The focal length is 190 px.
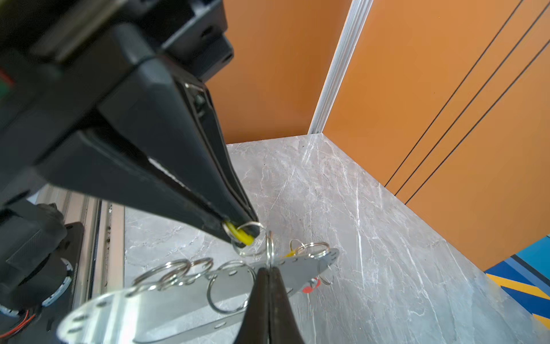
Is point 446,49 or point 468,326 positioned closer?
point 468,326

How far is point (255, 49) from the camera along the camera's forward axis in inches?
20.98

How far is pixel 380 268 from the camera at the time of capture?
16.11 inches

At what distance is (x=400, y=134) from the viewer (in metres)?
0.57

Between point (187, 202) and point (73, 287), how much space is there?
36.9 centimetres

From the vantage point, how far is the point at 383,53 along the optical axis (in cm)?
57.2

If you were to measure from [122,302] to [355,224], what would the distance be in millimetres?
501

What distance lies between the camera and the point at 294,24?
54.5 cm

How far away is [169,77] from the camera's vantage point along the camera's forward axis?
0.178 ft

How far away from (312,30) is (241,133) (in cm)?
37.0

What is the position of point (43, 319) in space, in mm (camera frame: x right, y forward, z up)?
(-292, 250, -187)

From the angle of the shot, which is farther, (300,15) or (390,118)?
(390,118)

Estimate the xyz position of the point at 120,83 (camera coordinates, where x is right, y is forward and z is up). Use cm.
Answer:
(-3.8, 5.0, 2.0)

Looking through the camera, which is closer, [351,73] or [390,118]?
[390,118]

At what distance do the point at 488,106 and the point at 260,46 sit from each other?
1.785 feet

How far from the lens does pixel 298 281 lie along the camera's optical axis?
12.0cm

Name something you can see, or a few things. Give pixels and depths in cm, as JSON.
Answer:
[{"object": "yellow tag", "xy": [245, 238], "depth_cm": 9.2}]

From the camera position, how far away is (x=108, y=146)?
56 millimetres
